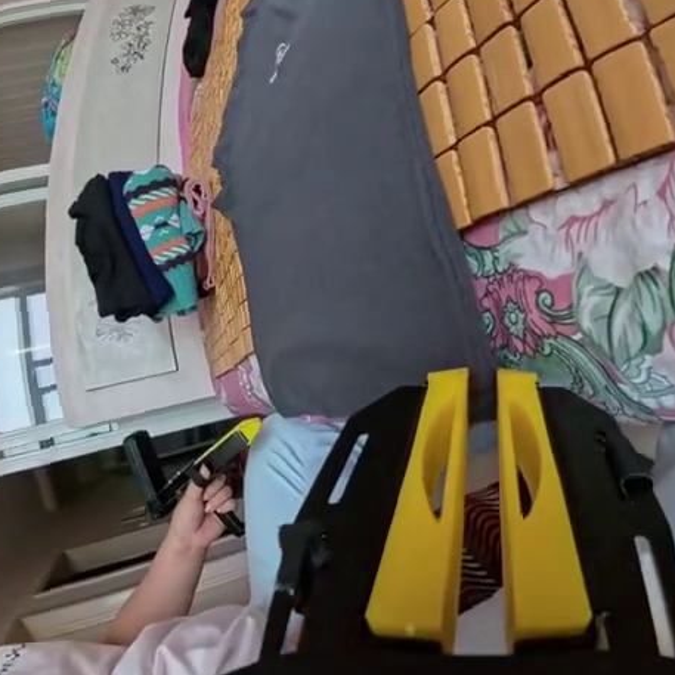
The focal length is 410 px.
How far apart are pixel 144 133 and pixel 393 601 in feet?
5.56

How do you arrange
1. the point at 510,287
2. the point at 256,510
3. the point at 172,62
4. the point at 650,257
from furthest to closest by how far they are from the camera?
1. the point at 172,62
2. the point at 256,510
3. the point at 510,287
4. the point at 650,257

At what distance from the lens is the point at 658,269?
0.10 meters

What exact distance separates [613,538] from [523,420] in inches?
1.47

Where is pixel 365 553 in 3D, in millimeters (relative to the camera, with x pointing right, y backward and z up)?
(3, -68, -38)

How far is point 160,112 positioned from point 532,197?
1.66 m

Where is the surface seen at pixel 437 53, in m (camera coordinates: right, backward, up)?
(0.038, -0.171, 0.137)

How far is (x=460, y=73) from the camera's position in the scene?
0.16 metres

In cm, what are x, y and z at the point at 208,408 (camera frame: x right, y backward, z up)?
(-44.4, -140.5, -22.8)

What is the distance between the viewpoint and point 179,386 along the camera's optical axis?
1.34 meters

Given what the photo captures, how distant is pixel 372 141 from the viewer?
0.23 meters

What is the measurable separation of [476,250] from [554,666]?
15.8cm

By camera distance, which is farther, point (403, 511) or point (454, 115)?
point (454, 115)

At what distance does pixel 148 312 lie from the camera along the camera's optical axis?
902mm

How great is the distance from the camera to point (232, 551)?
7.955 feet

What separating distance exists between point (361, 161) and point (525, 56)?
0.409 feet

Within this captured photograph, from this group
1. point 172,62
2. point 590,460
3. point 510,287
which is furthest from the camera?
point 172,62

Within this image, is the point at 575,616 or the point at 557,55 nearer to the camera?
the point at 575,616

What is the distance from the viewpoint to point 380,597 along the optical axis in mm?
60

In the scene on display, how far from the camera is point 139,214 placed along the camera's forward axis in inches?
31.37

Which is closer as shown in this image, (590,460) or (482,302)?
(590,460)

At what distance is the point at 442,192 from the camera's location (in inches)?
6.81

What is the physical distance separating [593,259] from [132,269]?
2.924 feet
